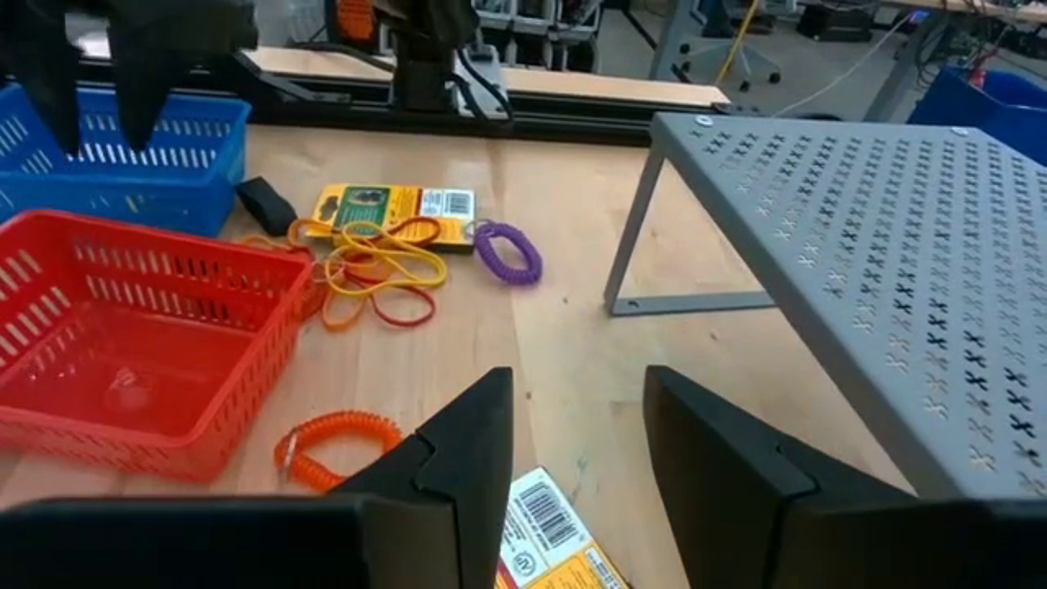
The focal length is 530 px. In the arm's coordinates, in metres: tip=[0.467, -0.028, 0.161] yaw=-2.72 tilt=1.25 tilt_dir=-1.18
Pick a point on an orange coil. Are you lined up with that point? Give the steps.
Orange coil: pixel (336, 442)
Where the gripper would land if lowered straight down: below the image
Offset right in the image ≈ -0.090 m
Offset up in the image ≈ 0.085 m
Image right, in the arm's axes = (cos(yaw), sin(yaw)) = (cos(-2.72), sin(-2.72)) = (-0.912, -0.409)
Image up, in the arm's axes = (-sin(yaw), cos(yaw)) = (0.409, -0.912)
Move = offset right * image right + offset up * image up = -0.090 * (-0.912, -0.409) + 0.085 * (0.409, -0.912) = (0.117, -0.041) m
New position = tip + move = (0.467, -0.028) + (0.117, -0.041) = (0.584, -0.069) m
Length of the move = sqrt(0.117^2 + (-0.041)^2) = 0.124 m
Lined up (within 0.02 m)? 0.124 >= 0.02, so no
